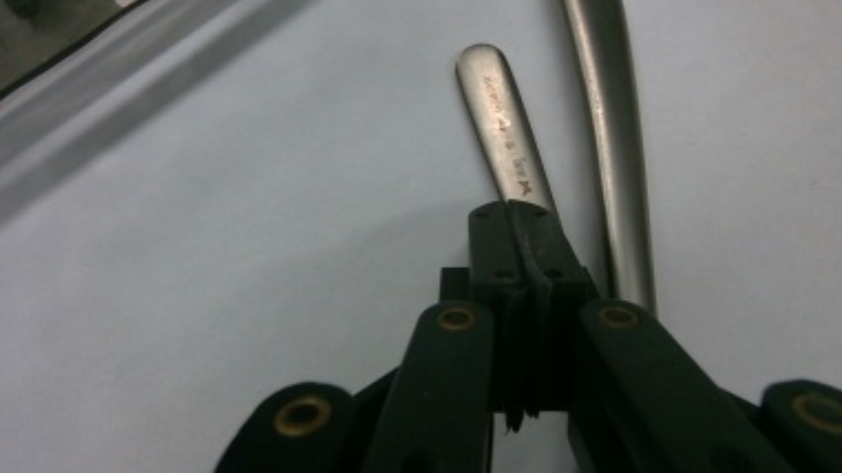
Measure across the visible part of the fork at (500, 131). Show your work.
Physical size: about 1.2 cm
Opposite edges: (479, 139), (528, 123)
Size in pixels = sqrt((528 - 479)^2 + (139 - 123)^2) = 52 px
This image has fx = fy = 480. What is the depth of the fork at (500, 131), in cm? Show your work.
Depth = focal length * physical size / size in pixels = 480 * 1.2 / 52 = 11.1 cm
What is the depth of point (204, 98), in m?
0.11
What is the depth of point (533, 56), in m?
0.12
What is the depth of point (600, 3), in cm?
11.6
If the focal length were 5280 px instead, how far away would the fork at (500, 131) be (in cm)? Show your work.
Depth = focal length * physical size / size in pixels = 5280 * 1.2 / 52 = 121.8 cm
